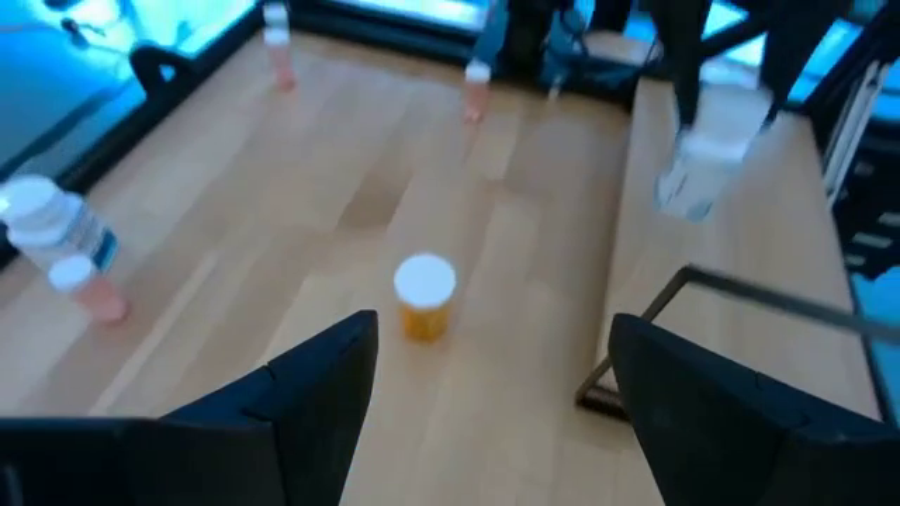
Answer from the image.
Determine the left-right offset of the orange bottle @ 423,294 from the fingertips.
From here, 3.2 cm to the left.

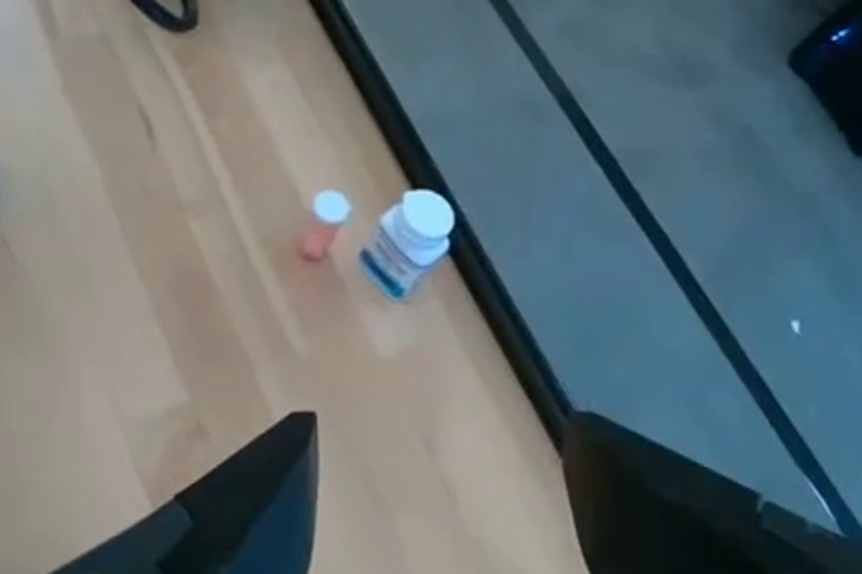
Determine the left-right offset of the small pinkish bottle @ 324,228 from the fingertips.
From here, 4.3 cm to the left.

